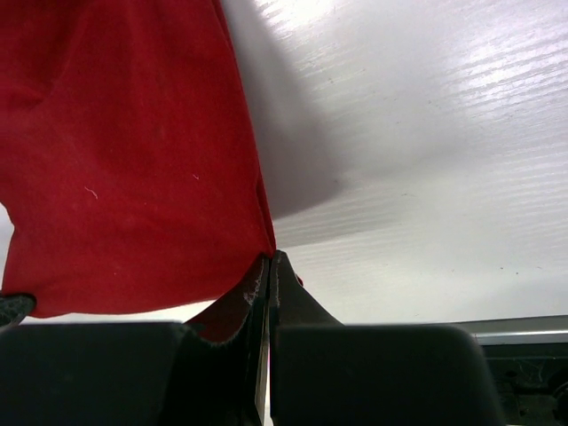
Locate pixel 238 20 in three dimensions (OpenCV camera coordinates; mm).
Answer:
(-21, -87, 156)

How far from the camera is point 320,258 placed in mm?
218

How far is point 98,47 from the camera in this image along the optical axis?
0.547ft

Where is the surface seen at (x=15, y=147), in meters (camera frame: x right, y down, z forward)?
(-0.166, -0.042, 0.213)

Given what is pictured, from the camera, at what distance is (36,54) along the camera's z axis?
176 mm

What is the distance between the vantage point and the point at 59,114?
18.9 cm

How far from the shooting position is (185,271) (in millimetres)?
213

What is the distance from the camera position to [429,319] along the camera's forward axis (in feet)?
0.723

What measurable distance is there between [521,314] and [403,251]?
78 millimetres

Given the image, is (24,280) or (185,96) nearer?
(185,96)

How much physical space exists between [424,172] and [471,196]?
0.085ft

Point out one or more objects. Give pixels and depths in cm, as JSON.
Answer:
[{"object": "cloth", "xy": [124, 151], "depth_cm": 19.0}]

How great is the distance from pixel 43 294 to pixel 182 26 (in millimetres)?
226

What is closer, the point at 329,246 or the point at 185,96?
the point at 185,96

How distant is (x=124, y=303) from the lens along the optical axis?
0.245m

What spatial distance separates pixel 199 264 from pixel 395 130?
0.427ft

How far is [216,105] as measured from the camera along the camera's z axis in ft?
0.539

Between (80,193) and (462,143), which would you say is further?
(80,193)
